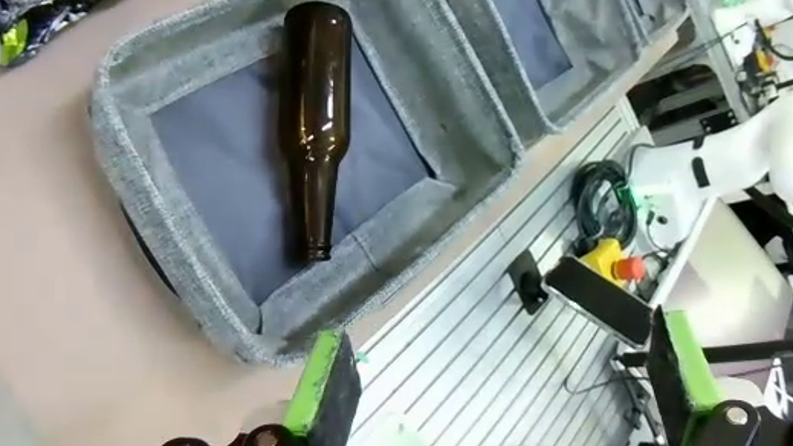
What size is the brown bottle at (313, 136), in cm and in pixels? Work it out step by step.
Actual size ≈ 19.7 cm
Opposite edges: (310, 260), (318, 2)
Apparent size = √((318 − 310)² + (260 − 2)²) = 258 px
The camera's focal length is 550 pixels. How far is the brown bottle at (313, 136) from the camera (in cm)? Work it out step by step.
Depth = focal length × actual size ÷ apparent size = 550 × 19.7 ÷ 258 = 42.0 cm
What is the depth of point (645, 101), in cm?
241.8
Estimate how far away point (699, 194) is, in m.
0.913
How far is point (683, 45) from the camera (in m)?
1.789
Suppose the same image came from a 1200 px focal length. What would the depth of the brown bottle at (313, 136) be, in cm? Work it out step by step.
Depth = focal length × actual size ÷ apparent size = 1200 × 19.7 ÷ 258 = 91.6 cm
